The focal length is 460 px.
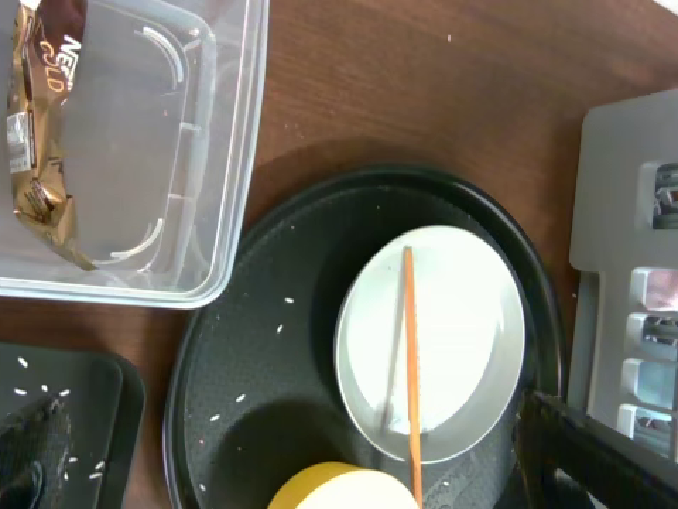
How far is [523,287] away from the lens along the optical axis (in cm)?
44.2

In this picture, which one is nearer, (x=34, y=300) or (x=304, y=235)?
(x=34, y=300)

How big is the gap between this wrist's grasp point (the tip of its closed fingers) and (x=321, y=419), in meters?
0.262

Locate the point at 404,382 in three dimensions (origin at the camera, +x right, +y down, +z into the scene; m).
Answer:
(0.052, 0.103, 0.377)

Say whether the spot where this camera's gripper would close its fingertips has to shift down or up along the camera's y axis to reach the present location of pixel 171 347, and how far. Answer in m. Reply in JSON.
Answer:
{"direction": "down", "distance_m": 0.027}

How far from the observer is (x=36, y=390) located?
0.819 ft

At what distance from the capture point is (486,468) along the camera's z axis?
42.1 centimetres

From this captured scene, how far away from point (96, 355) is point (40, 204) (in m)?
0.097

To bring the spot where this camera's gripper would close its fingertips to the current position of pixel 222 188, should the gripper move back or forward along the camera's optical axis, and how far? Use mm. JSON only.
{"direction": "forward", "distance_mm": 112}

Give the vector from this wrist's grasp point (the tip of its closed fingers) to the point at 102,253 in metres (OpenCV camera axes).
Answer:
(-0.134, -0.034, 0.172)

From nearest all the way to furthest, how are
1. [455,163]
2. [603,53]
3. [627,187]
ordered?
1. [455,163]
2. [627,187]
3. [603,53]

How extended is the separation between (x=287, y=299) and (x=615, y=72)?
0.453 m

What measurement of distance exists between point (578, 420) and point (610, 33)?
22.71 inches

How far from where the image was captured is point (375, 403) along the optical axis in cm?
36.3

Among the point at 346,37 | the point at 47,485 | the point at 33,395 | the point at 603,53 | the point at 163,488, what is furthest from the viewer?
the point at 603,53

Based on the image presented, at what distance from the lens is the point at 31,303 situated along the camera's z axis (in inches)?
9.90

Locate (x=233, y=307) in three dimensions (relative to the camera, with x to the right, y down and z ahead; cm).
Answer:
(-7.2, 3.6, 30.8)

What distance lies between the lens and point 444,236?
14.95 inches

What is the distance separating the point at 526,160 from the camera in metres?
0.456

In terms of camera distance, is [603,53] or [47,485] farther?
[603,53]

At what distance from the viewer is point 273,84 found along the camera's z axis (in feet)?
1.081

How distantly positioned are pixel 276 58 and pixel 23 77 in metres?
0.168

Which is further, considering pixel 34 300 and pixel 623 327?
pixel 623 327

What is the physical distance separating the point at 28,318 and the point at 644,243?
0.484 m

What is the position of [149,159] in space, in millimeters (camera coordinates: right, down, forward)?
(-121, -61, 282)

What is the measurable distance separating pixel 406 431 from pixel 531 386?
0.146m

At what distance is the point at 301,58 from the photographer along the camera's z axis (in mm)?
341
